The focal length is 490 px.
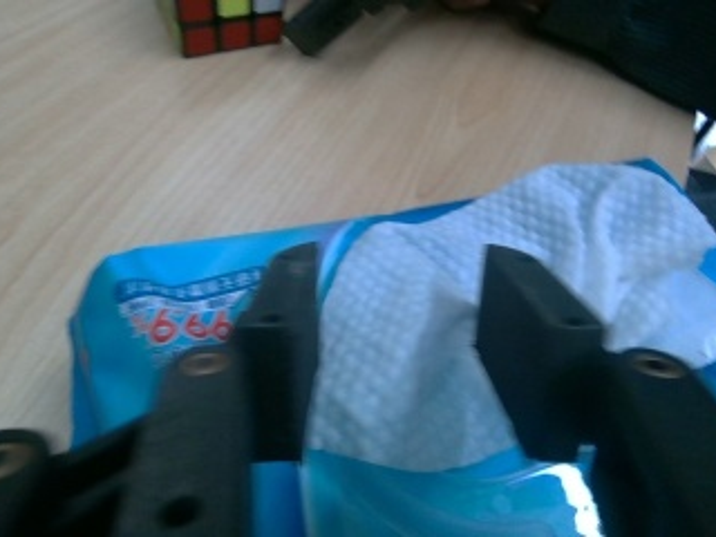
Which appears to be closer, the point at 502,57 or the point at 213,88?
the point at 213,88

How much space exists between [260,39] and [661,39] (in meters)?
0.234

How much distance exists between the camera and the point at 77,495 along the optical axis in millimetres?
60

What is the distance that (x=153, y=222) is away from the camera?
0.202 metres

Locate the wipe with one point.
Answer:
(464,325)

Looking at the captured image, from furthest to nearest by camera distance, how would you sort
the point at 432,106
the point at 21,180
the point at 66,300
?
the point at 432,106 → the point at 21,180 → the point at 66,300

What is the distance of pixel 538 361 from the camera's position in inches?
3.11

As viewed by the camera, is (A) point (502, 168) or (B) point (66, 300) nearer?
(B) point (66, 300)

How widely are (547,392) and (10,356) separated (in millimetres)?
177

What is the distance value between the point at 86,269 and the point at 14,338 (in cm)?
3.4

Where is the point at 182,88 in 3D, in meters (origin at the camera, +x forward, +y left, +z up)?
(0.241, 0.088, 0.090)

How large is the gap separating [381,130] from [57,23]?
177 millimetres

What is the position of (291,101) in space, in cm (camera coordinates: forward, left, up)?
(24.9, 3.4, 8.6)

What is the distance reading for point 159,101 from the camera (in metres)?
0.234

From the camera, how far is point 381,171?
23.8cm

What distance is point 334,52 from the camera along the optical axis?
0.274 m

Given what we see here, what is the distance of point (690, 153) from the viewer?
0.290 metres

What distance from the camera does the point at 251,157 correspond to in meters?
0.227
